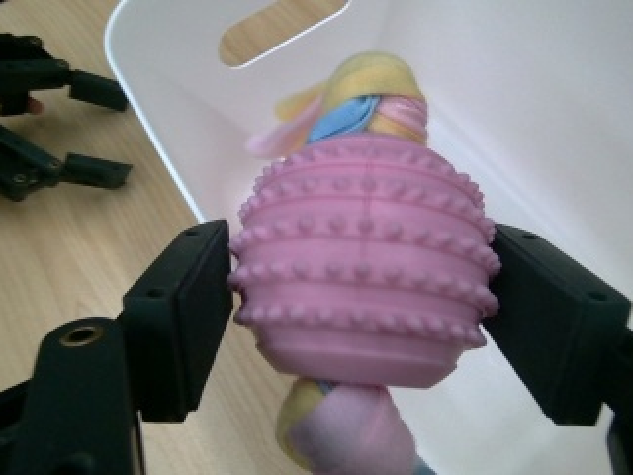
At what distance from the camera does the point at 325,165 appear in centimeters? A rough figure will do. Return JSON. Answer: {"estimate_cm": 8}
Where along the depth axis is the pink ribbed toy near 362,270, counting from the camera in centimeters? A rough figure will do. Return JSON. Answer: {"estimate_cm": 7}
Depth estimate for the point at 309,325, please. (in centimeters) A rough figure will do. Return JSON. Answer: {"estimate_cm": 8}
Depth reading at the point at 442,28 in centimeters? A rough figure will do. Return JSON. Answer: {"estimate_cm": 25}
